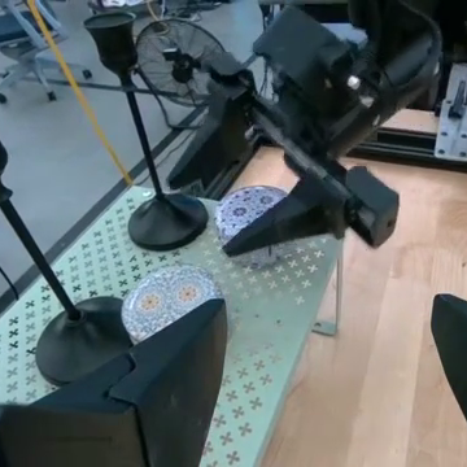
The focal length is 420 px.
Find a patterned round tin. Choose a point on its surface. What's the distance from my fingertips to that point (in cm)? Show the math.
Where the fingertips would meet: at (326, 311), depth ≈ 11.0 cm
Patterned round tin: at (178, 286), depth ≈ 26.9 cm
Forward = object depth - fingertip depth = 26.9 - 11.0 = 15.9 cm
Right of the fingertips ≈ -8.0 cm
Down from the fingertips ≈ 1.2 cm
Straight-line distance = √(forward² + right² + down²) = √(15.9² + (-8.0)² + 1.2²) = 17.8 cm
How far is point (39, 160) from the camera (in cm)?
236.7
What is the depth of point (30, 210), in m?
2.037
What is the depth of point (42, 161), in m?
2.355
